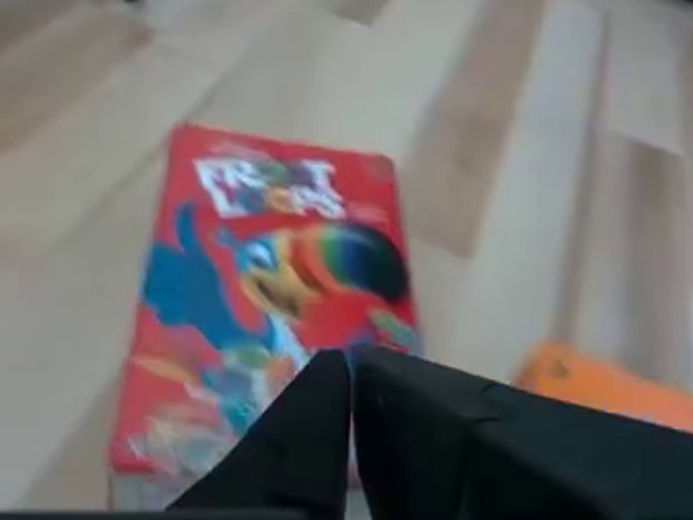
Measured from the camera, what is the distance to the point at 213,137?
0.216m

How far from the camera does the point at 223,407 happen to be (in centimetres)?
14.8

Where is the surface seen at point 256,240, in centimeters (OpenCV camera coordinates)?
(-2.6, -0.6, 18.8)

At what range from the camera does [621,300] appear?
0.275 metres

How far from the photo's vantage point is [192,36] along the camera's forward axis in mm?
333

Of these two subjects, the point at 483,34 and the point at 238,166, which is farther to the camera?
the point at 483,34

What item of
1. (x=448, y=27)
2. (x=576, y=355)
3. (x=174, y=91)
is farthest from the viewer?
(x=448, y=27)

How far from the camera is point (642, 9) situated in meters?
0.508

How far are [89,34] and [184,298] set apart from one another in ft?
0.673

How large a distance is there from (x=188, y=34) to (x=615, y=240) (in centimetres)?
22.6

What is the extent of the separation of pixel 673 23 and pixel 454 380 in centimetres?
50.7

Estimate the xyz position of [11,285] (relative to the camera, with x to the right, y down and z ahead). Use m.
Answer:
(-0.108, 0.008, 0.205)

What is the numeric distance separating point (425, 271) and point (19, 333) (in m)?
0.145

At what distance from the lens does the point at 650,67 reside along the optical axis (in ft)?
1.441

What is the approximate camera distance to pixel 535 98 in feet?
1.222

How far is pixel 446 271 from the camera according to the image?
10.25 inches

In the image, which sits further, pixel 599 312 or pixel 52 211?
pixel 599 312

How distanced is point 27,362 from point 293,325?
3.28 inches

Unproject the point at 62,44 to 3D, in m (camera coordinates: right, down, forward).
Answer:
(-0.133, -0.101, 0.302)

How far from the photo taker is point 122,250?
226 millimetres

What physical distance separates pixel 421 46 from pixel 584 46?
0.120 meters

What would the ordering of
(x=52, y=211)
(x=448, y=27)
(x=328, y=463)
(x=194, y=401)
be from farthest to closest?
(x=448, y=27)
(x=52, y=211)
(x=194, y=401)
(x=328, y=463)

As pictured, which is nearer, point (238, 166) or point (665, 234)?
point (238, 166)
